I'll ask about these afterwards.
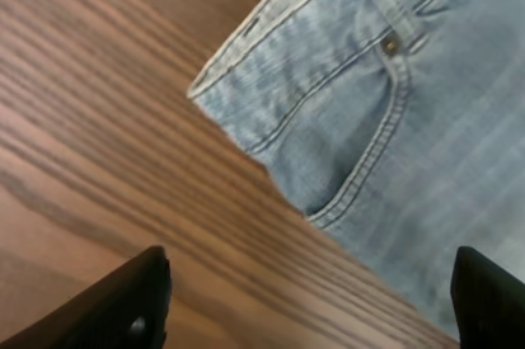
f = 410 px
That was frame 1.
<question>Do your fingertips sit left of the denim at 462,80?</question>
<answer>Yes.</answer>
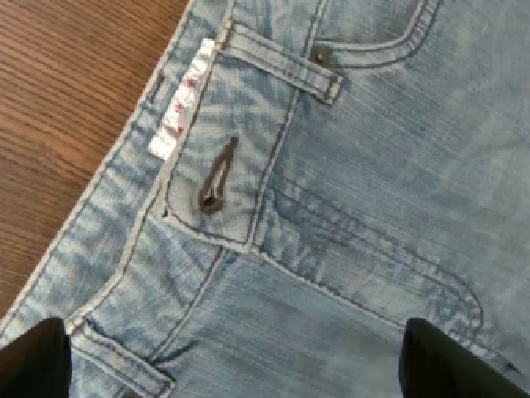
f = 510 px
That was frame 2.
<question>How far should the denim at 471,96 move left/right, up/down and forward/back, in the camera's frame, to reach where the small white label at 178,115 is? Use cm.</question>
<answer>13.3cm to the left, 1.2cm down, 3.4cm back.</answer>
